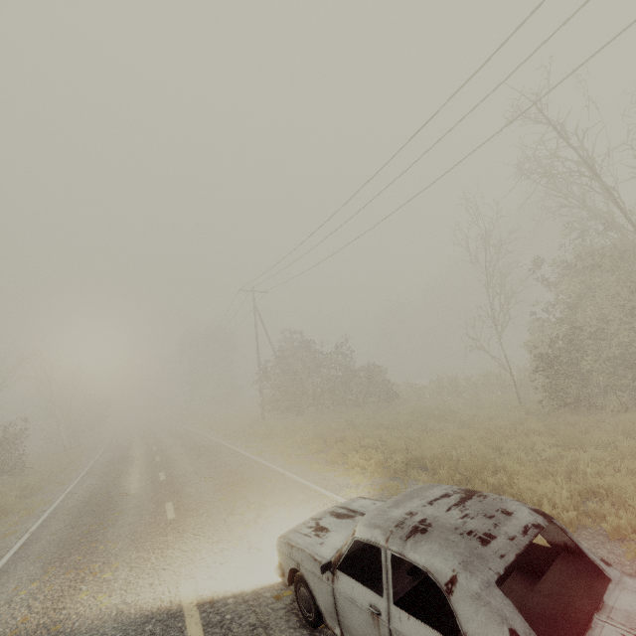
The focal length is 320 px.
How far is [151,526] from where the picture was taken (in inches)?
310

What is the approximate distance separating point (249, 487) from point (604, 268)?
15.3 meters

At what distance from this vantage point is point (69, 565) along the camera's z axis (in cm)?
661

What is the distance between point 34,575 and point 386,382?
20.1m

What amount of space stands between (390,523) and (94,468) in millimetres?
21441

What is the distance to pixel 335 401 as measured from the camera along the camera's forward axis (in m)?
25.8

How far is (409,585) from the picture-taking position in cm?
291

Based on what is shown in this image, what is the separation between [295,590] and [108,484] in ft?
43.2

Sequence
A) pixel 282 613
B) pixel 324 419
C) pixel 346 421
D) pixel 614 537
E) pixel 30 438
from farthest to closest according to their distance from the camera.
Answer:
1. pixel 30 438
2. pixel 324 419
3. pixel 346 421
4. pixel 614 537
5. pixel 282 613

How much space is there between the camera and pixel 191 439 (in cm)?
2311

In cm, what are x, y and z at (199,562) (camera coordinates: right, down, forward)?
(-214, 442, 573)

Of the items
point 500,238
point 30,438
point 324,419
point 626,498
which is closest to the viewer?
point 626,498

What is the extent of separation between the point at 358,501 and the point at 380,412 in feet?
55.5

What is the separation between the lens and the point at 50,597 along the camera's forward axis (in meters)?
5.54

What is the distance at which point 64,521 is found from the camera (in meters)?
9.70

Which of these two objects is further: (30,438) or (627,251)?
(30,438)

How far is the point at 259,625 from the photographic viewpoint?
13.1 ft

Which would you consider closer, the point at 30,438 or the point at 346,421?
the point at 346,421

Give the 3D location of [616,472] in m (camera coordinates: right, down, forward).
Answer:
(6.39, 3.31, 6.80)

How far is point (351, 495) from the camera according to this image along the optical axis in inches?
325

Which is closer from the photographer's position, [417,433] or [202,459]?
[417,433]

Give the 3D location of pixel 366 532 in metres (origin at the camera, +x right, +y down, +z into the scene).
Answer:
(0.47, 2.11, 3.13)
